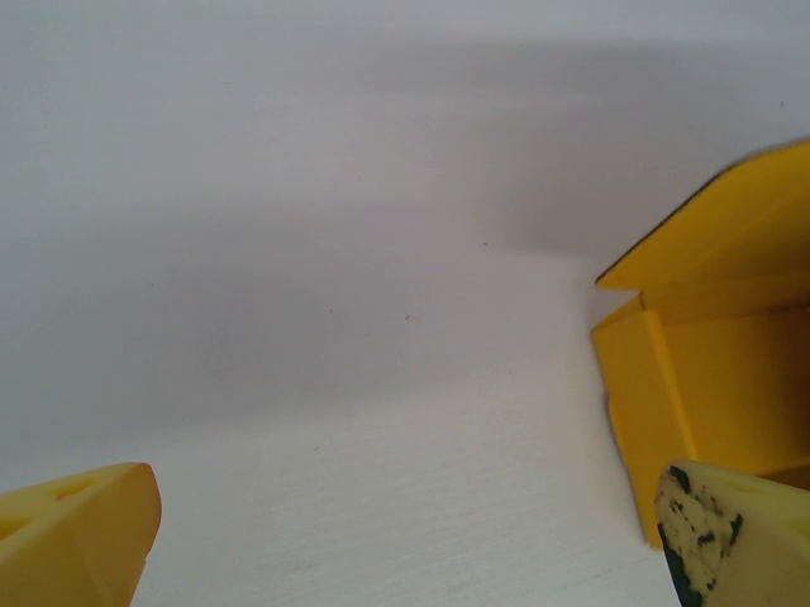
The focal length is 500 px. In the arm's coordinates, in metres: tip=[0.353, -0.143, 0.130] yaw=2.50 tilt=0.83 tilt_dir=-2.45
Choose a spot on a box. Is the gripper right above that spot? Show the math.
Box: at (704, 357)
Where the gripper would land: (338, 482)
Offset right in the picture ≈ 0.186 m
Offset up in the picture ≈ 0.060 m
Picture right, in the arm's axes = (cos(yaw), sin(yaw)) = (cos(2.50), sin(2.50)) = (-0.801, 0.598)
Picture up, in the arm's axes = (-sin(yaw), cos(yaw)) = (-0.598, -0.801)
Move = offset right × picture right + offset up × picture up = 0.186 × (-0.801, 0.598) + 0.060 × (-0.598, -0.801) = (-0.185, 0.063) m
Goal = tip + move = (0.353, -0.143) + (-0.185, 0.063) = (0.168, -0.080) m
Length of the move = √((-0.185)² + 0.063²) = 0.195 m
Lined up (within 0.02 m)? 0.195 ≥ 0.02, so no
